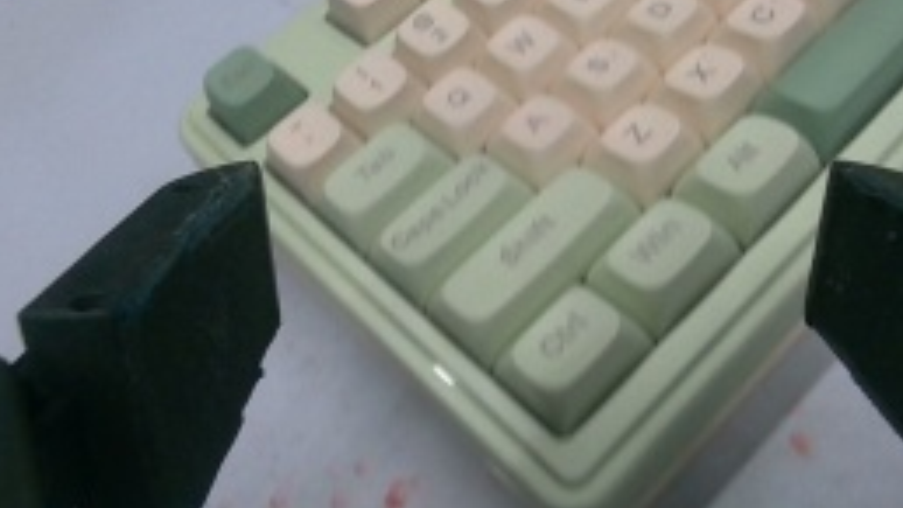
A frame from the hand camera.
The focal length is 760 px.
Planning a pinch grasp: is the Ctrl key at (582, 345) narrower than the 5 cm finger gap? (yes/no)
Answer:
yes
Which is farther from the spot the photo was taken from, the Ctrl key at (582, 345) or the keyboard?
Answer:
the keyboard
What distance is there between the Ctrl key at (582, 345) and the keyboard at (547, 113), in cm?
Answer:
around 5.2 cm
